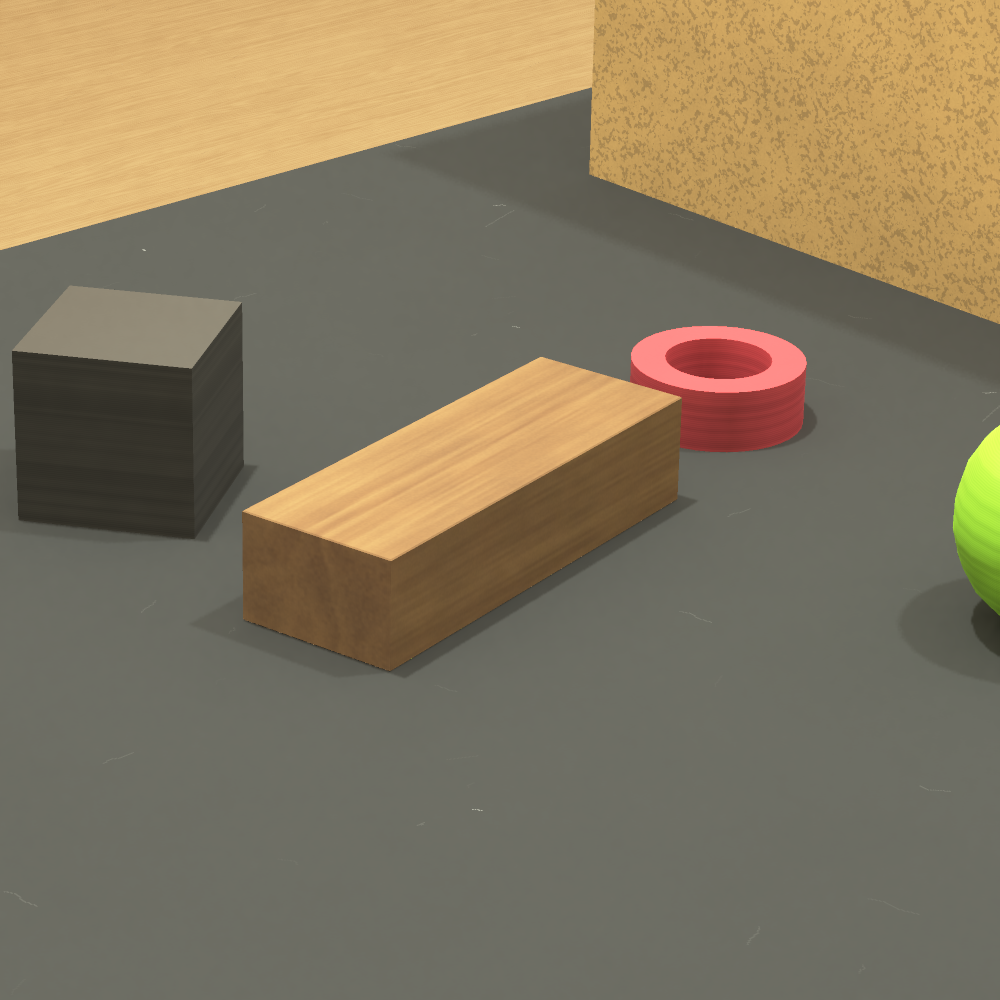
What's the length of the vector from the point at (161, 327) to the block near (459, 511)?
0.116 m

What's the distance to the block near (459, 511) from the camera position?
0.923 m

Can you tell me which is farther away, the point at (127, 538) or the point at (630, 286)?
the point at (630, 286)

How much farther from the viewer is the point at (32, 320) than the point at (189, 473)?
0.153 m

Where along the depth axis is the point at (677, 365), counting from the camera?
1.070 m

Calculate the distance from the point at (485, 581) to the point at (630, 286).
0.249 m

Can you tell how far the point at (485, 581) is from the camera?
0.936 m

